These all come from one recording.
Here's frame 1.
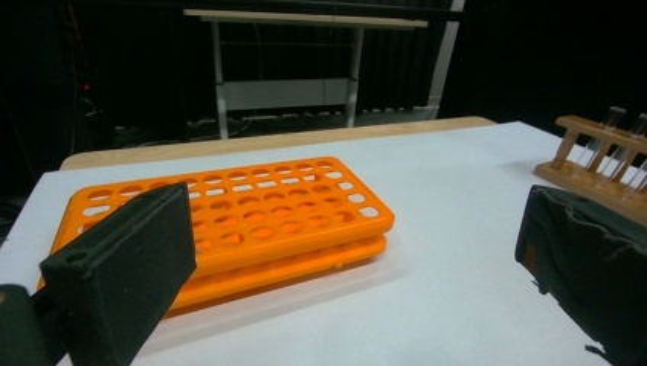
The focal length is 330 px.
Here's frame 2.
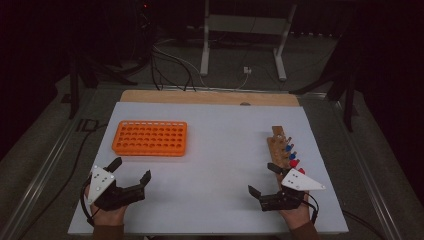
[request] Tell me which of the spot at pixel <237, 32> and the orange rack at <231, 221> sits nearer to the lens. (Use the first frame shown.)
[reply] The orange rack at <231, 221>.
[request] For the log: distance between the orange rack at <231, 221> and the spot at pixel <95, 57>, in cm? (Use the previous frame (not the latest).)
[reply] 188.8 centimeters.
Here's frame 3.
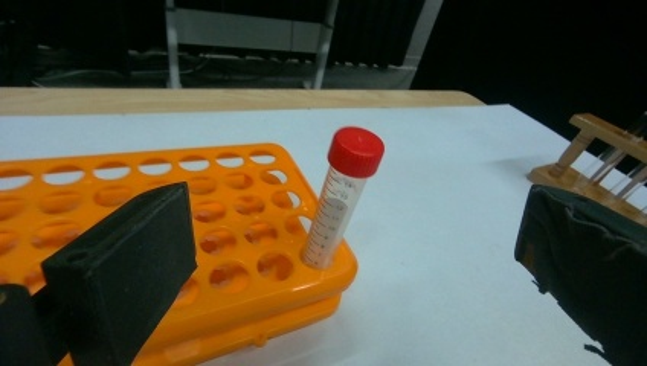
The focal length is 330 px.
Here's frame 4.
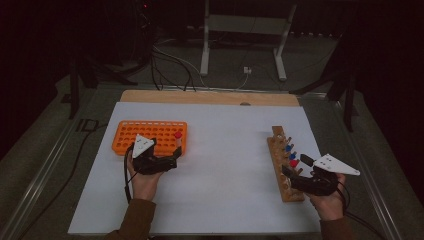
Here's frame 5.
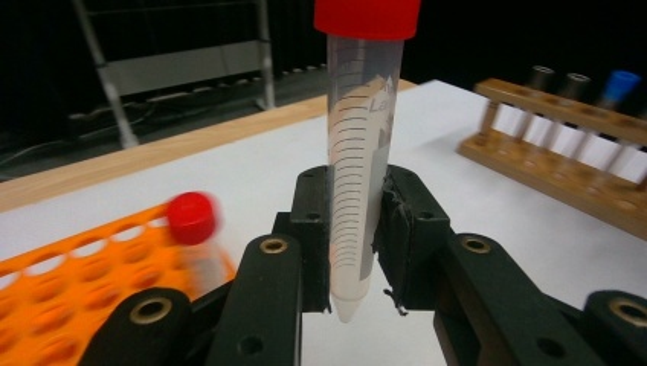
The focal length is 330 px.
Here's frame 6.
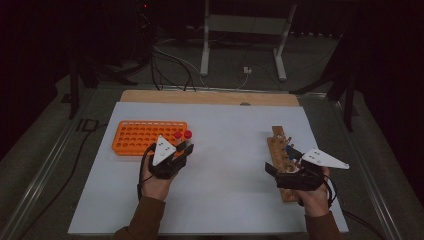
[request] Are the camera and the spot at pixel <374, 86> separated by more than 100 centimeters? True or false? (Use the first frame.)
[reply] True.
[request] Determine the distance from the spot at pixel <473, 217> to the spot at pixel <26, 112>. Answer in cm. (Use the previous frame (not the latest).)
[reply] 173.4 centimeters.
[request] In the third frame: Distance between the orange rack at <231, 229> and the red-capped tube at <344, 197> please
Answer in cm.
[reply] 7.0 centimeters.
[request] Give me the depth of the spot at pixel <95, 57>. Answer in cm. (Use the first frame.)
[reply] 165.7 centimeters.
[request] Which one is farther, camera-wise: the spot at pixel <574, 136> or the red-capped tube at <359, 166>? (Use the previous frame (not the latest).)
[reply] The spot at pixel <574, 136>.
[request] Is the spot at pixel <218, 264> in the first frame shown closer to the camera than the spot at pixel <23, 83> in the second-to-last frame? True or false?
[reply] True.
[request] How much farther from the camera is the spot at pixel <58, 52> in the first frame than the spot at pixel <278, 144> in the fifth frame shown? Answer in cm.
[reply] 70.6 centimeters.
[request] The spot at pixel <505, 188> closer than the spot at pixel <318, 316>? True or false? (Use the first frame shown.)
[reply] False.
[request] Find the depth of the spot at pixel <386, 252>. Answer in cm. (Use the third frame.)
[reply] 25.1 centimeters.
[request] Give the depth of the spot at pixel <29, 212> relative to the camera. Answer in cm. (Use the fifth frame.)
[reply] 29.8 centimeters.
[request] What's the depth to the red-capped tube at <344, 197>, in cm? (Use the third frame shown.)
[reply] 13.8 centimeters.
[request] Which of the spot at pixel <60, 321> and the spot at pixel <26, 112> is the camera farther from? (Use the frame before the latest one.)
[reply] The spot at pixel <26, 112>.
